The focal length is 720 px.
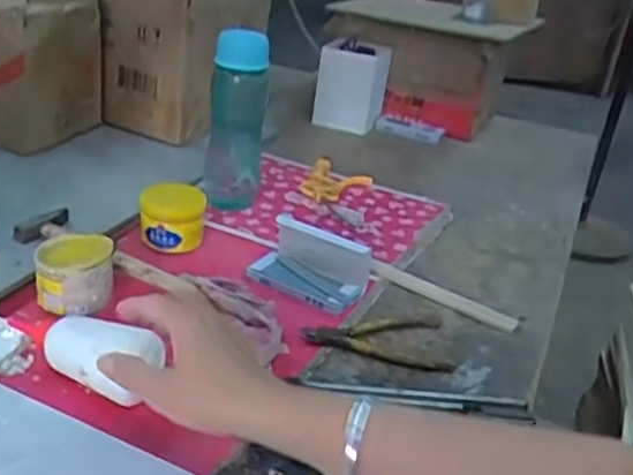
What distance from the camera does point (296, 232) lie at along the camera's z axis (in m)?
0.844

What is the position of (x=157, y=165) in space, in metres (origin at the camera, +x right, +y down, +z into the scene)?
(-0.228, -0.103, 1.013)

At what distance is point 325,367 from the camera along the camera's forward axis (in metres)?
0.695

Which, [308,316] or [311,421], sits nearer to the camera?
[311,421]

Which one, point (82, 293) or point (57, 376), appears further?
point (82, 293)

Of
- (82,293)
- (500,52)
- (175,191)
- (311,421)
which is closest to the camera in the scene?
(311,421)

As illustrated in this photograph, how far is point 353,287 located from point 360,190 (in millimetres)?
320

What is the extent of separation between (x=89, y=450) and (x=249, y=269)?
337 millimetres

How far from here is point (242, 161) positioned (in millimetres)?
1053

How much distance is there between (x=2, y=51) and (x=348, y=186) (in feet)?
1.781

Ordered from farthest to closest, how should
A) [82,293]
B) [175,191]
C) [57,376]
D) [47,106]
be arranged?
[47,106] → [175,191] → [82,293] → [57,376]

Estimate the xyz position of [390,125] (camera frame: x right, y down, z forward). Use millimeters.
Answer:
(147, -224, 1437)

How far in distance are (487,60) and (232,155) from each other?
0.597 metres

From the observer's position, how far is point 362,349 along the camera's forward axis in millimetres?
721

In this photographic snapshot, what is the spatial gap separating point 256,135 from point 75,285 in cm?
41.3

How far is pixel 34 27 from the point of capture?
99.9 centimetres

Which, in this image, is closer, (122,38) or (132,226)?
(132,226)

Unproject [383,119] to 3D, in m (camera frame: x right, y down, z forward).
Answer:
(0.134, -0.238, 1.450)

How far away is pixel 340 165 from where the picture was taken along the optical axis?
1.557m

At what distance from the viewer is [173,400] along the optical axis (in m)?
0.456

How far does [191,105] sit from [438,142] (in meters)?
0.486

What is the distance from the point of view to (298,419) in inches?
17.25

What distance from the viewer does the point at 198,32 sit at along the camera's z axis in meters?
1.216
